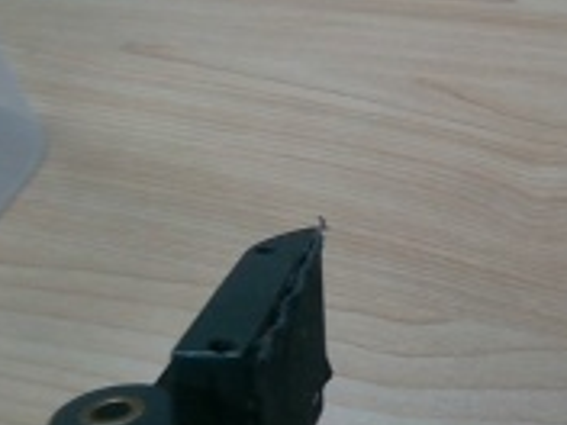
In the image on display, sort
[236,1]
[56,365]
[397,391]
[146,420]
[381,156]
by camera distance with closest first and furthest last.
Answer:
[146,420] < [397,391] < [56,365] < [381,156] < [236,1]

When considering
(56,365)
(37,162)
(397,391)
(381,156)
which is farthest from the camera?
(37,162)

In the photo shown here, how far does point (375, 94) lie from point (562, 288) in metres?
0.10

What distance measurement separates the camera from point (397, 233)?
0.20m

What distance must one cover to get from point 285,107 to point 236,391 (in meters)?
0.19

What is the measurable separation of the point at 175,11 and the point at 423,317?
18.0 centimetres

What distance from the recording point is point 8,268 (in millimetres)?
224

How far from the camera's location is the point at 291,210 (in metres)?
0.22

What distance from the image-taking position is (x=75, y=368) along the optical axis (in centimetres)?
19.5

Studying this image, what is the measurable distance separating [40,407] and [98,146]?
96 millimetres

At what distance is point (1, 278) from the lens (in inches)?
8.72

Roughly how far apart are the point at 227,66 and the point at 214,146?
4.3 centimetres

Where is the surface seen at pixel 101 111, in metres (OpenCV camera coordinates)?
(-0.061, -0.035, 0.266)

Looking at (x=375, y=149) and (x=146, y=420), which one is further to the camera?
(x=375, y=149)

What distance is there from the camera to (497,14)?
0.27 metres

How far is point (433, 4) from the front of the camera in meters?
0.28

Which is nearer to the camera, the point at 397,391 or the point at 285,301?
the point at 285,301

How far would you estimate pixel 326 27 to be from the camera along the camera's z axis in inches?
10.92

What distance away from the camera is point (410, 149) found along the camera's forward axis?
225mm

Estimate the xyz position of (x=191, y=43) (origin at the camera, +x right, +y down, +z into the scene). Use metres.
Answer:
(-0.033, -0.065, 0.285)

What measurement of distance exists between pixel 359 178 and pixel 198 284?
0.06m

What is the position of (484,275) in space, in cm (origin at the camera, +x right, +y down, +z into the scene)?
(5.5, 1.7, 18.7)
